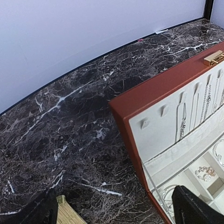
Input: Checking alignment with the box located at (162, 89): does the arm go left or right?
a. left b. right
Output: b.
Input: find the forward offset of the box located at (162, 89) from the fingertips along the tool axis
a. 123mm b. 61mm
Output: b.
